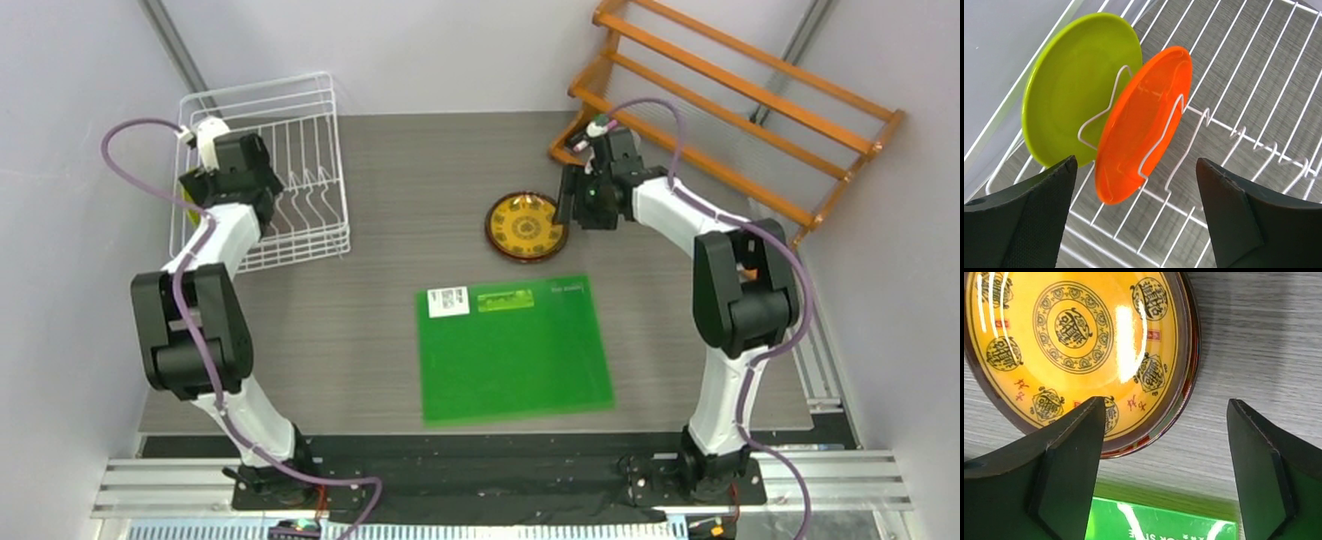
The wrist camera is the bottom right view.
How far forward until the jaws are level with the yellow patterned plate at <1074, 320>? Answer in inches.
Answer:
2.4
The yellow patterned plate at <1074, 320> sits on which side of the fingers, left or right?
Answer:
left
